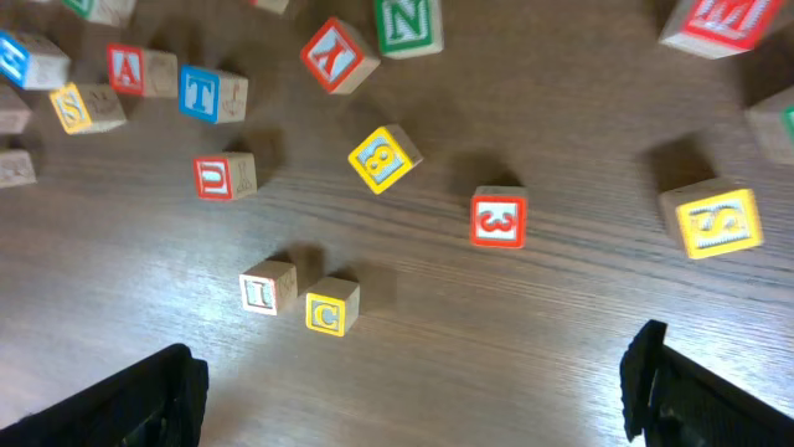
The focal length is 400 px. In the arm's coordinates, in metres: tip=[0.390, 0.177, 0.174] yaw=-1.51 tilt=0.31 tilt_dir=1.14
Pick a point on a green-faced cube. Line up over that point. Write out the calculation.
Green-faced cube: at (771, 116)
Spot straight below the gripper: (471, 201)
Gap right in the image ≈ 0.140 m
Gap up in the image ≈ 0.057 m
Image right, in the arm's axes = (cos(yaw), sin(yaw)) = (cos(-1.51), sin(-1.51)) = (0.061, -0.998)
Image up, in the arm's axes = (-sin(yaw), cos(yaw)) = (0.998, 0.061)
Move = gap right × image right + gap up × image up = 0.140 × (0.061, -0.998) + 0.057 × (0.998, 0.061) = (0.065, -0.136) m
Target = tip + move = (0.390, 0.177) + (0.065, -0.136) = (0.455, 0.041) m
Distance to move = √(0.065² + (-0.136)²) = 0.151 m
Lined up before moving (within 0.02 m)? 0.151 ≥ 0.02, so no
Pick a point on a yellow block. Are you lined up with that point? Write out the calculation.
Yellow block: at (67, 101)
Spot straight below the gripper: (471, 201)
Gap right in the image ≈ -0.300 m
Gap up in the image ≈ 0.063 m
Image right, in the arm's axes = (cos(yaw), sin(yaw)) = (cos(-1.51), sin(-1.51)) = (0.061, -0.998)
Image up, in the arm's axes = (-sin(yaw), cos(yaw)) = (0.998, 0.061)
Move = gap right × image right + gap up × image up = -0.300 × (0.061, -0.998) + 0.063 × (0.998, 0.061) = (0.045, 0.303) m
Target = tip + move = (0.390, 0.177) + (0.045, 0.303) = (0.435, 0.480) m
Distance to move = √(0.045² + 0.303²) = 0.306 m
Lined up (within 0.02 m)? 0.306 ≥ 0.02, so no
